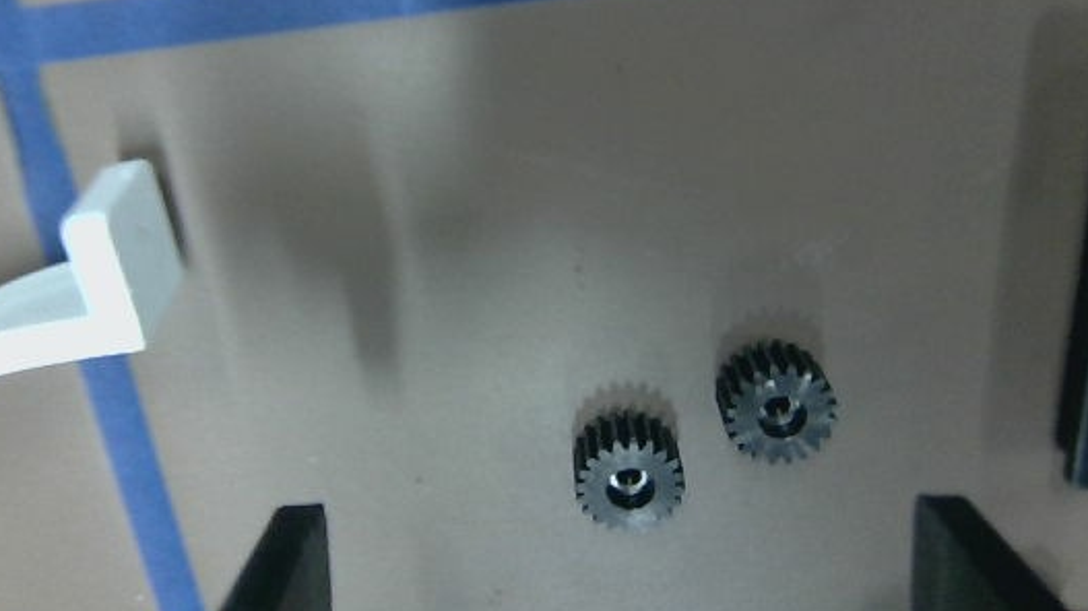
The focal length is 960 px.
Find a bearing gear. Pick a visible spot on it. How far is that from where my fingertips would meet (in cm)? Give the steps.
Where the fingertips would meet: at (614, 520), depth ≈ 16.0 cm
Bearing gear: at (775, 395), depth ≈ 18.0 cm
Forward = object depth - fingertip depth = 18.0 - 16.0 = 2.0 cm
Right of the fingertips ≈ 3.2 cm
Down from the fingertips ≈ -1.6 cm
Total distance = √(forward² + right² + down²) = √(2.0² + 3.2² + (-1.6)²) = 4.1 cm
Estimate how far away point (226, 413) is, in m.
0.191
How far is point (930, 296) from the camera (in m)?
0.185
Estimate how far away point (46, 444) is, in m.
0.193
